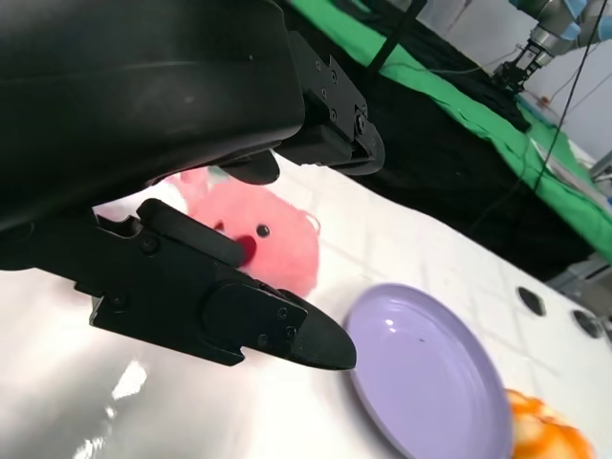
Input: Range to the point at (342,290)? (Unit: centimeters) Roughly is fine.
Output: 43
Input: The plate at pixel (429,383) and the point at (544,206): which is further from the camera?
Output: point at (544,206)
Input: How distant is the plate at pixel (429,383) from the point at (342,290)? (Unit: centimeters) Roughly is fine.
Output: 13
